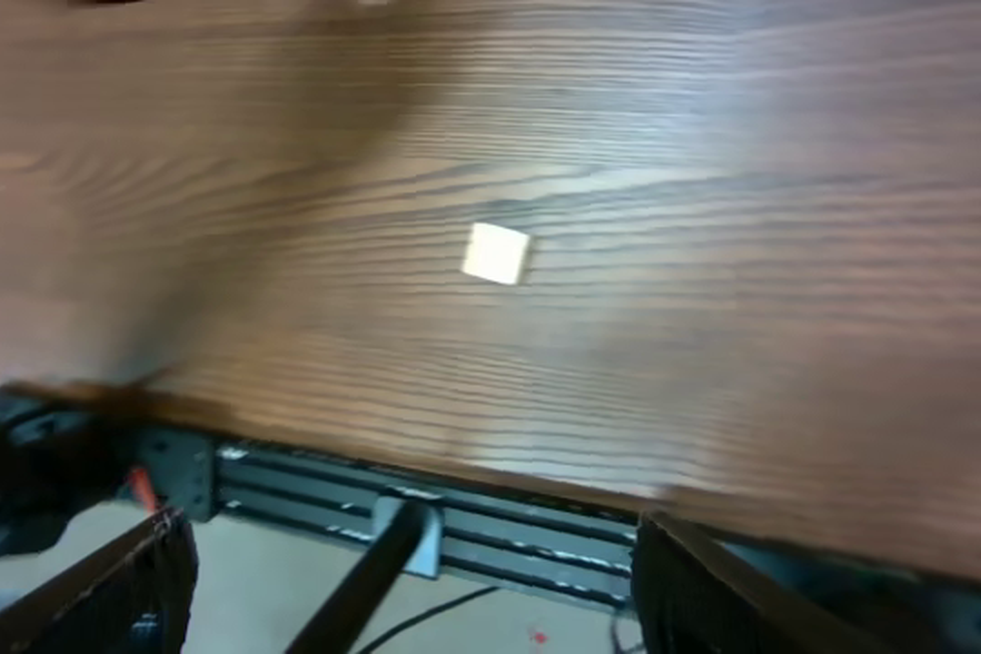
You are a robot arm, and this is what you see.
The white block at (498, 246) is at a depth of 33.9cm.
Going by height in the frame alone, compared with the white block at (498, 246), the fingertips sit lower.
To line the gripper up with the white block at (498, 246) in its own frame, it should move 4.9cm right and 2.9cm down.
